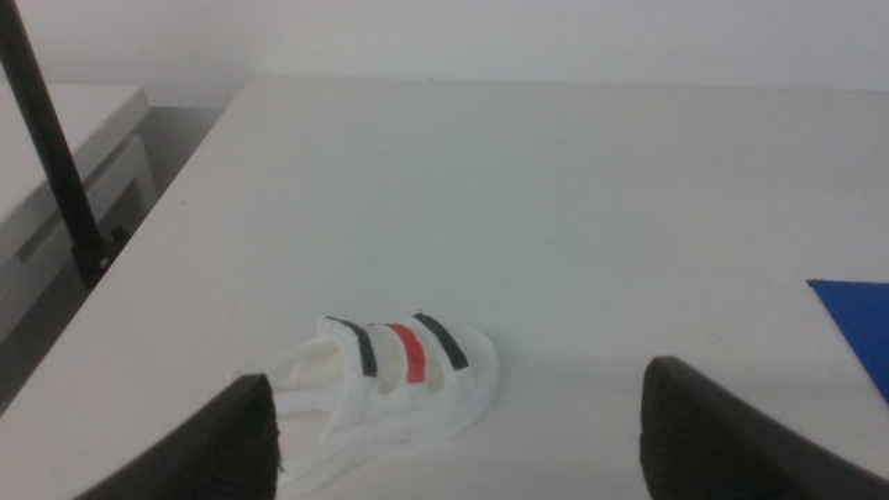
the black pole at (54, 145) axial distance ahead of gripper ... 321 mm
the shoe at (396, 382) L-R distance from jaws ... Left 24 mm
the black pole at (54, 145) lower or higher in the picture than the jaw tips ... Higher
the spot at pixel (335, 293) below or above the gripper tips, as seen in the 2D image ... Above
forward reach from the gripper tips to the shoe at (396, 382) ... 121 mm
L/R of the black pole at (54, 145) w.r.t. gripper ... Left
